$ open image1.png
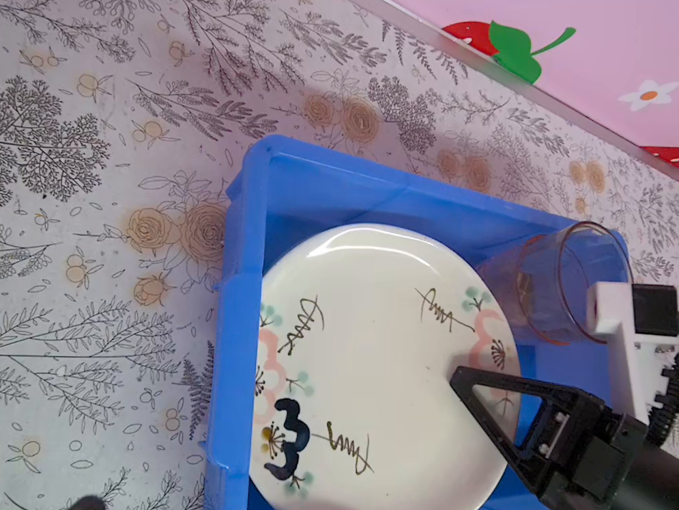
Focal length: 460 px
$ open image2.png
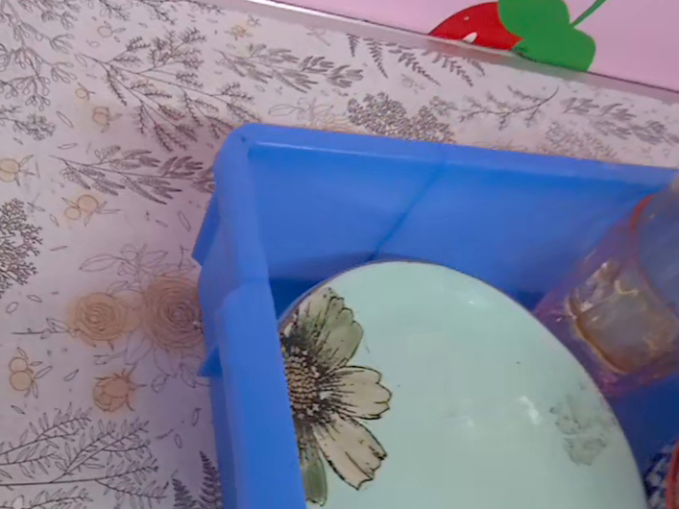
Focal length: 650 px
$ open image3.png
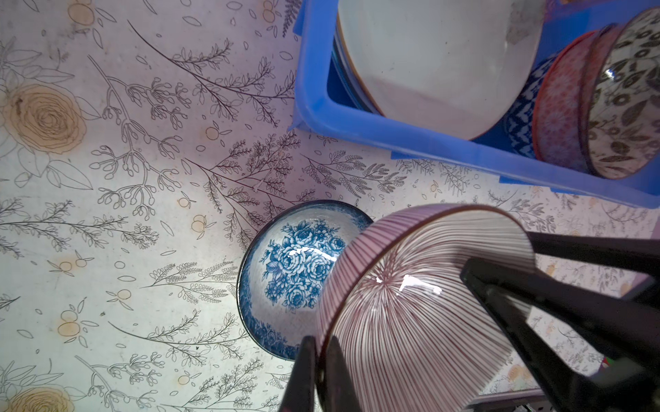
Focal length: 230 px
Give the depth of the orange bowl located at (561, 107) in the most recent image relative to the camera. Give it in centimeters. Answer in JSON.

{"estimate_cm": 18.2}

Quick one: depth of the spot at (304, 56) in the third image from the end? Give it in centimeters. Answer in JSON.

{"estimate_cm": 40.0}

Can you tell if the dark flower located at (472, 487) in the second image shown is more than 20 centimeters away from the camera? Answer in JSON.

{"estimate": true}

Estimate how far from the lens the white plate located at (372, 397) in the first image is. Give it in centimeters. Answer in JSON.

{"estimate_cm": 31.6}

